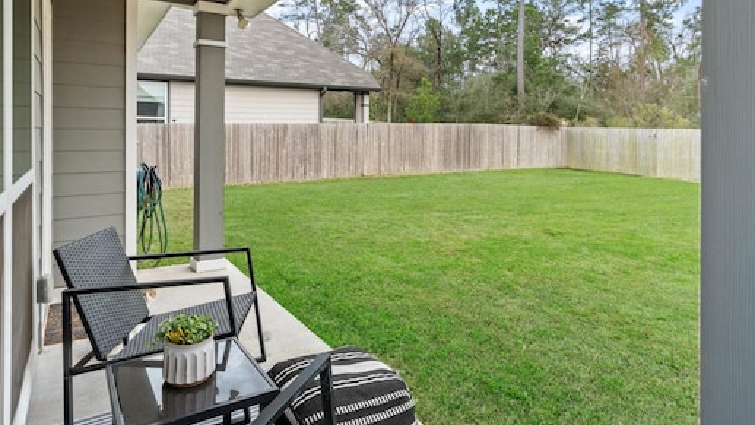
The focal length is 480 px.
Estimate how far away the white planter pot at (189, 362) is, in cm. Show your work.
Edges: (163, 363), (216, 363)
Real size: about 17.9 cm
Size in the image = 216 - 163 = 53 px
Depth = focal length * real size / size in the image = 480 * 17.9 / 53 = 162.1 cm
